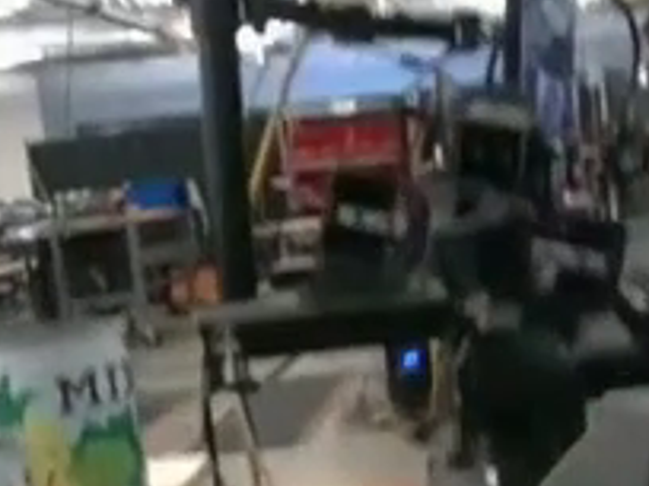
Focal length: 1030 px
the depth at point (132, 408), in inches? 18.6 in.
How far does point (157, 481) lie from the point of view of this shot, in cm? 52.5 cm.
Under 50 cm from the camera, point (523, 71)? No.
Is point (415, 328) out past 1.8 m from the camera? No.
